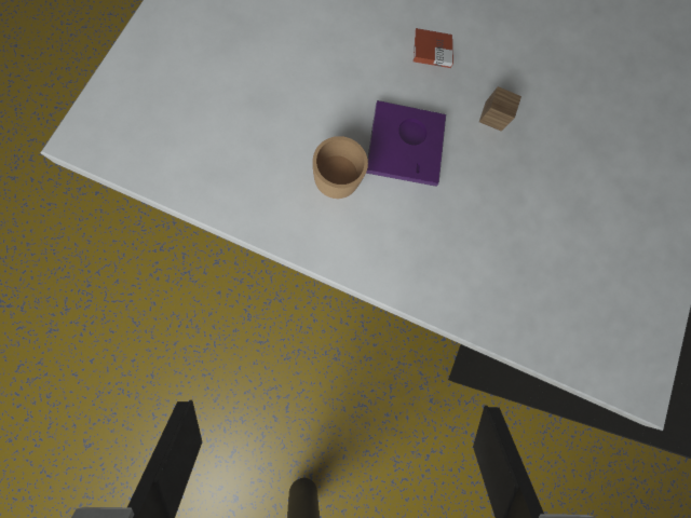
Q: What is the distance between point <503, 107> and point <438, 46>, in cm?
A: 12
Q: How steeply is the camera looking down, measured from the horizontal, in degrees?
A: 77
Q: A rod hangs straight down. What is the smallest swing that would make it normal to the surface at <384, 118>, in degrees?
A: 0
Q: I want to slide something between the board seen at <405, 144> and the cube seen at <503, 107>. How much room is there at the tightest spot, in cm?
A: 5
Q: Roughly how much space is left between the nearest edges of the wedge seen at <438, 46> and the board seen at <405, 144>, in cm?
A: 7
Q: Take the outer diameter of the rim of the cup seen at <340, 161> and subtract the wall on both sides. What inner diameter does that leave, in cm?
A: 5
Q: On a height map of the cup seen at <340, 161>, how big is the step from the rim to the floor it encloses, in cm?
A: 4
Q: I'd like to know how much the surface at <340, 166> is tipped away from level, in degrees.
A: 0
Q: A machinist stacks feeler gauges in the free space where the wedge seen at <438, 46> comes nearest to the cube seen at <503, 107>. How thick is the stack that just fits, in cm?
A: 6
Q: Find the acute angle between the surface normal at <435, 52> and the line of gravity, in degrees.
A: 10
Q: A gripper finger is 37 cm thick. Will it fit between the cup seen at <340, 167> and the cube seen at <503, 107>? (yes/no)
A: No.
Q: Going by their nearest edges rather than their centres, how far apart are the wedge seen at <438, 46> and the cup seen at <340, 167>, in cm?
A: 16
